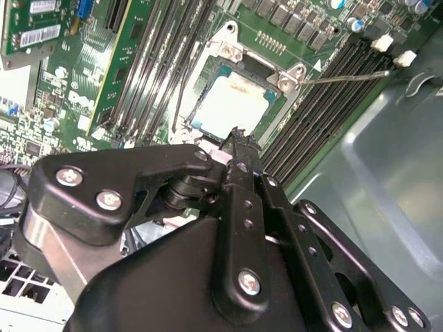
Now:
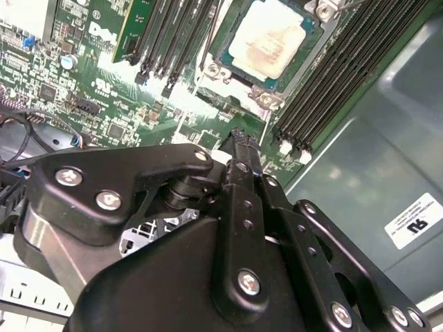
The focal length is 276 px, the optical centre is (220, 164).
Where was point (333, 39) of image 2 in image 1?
[297, 105]
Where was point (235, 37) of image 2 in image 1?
[203, 105]
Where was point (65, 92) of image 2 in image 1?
[49, 148]
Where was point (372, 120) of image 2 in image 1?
[333, 180]
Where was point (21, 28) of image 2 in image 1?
[5, 98]
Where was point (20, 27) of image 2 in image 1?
[5, 97]
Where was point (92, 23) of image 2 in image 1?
[71, 92]
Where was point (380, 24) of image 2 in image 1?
[339, 93]
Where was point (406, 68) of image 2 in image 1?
[365, 132]
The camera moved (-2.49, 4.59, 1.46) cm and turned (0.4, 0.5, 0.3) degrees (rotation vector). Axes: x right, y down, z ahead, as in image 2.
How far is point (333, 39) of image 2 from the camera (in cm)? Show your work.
Match in image 1: (297, 105)
Lens distortion: small
Without the rotation = (297, 105) rotated by (-0.4, -0.5, -0.3) degrees = (294, 107)
Disparity in y = 107 - 39 = 68 px
Pixels from centre = 107 - 164 = -57 px
Depth = (focal length * move down - pixels from centre * move ahead) / disparity = (276 * 4.59 - (-57) * 1.46) / 68 = (1266.84 - (-83.22)) / 68 = 1350.06 / 68 = 19.9 cm
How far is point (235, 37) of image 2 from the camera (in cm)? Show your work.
Match in image 1: (203, 105)
Lens distortion: small
Without the rotation = (203, 105) rotated by (-0.4, -0.5, -0.3) degrees = (200, 107)
Disparity in y = 107 - 37 = 70 px
Pixels from centre = 107 - 164 = -57 px
Depth = (focal length * move down - pixels from centre * move ahead) / disparity = (276 * 4.59 - (-57) * 1.46) / 70 = (1266.84 - (-83.22)) / 70 = 1350.06 / 70 = 19.3 cm
